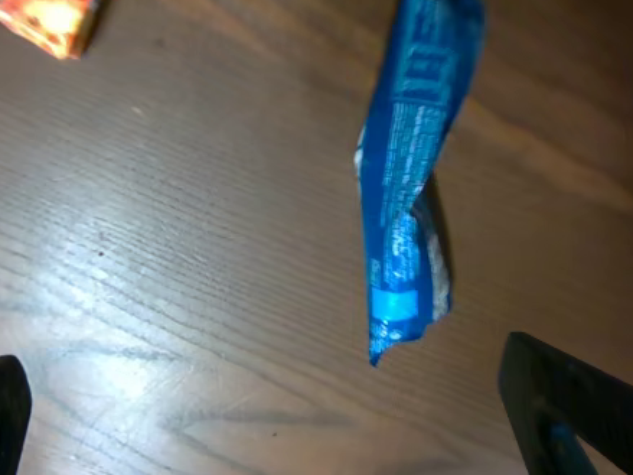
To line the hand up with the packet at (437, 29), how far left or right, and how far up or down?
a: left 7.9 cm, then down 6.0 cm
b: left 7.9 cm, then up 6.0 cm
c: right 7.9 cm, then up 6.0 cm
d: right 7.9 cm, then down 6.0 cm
c
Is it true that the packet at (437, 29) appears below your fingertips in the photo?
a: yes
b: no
b
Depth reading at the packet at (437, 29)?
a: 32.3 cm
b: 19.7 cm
b
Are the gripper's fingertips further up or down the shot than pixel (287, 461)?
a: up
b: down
a
